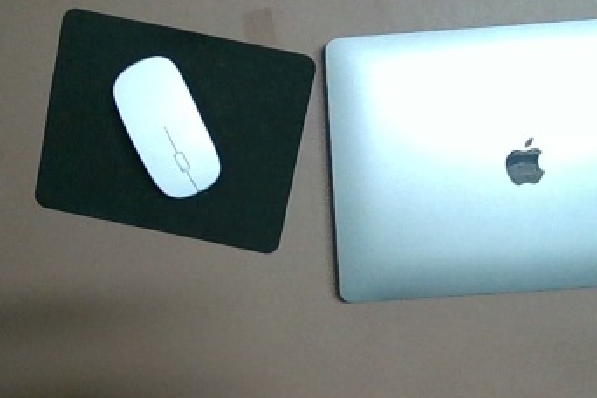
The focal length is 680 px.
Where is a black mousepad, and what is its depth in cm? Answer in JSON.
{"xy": [250, 180], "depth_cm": 55.0}
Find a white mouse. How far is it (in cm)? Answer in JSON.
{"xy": [168, 128], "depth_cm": 52.4}
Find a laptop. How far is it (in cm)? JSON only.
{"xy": [521, 157], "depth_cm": 53.5}
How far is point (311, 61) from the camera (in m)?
0.54
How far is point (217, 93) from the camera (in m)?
0.54
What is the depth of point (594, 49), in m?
0.52
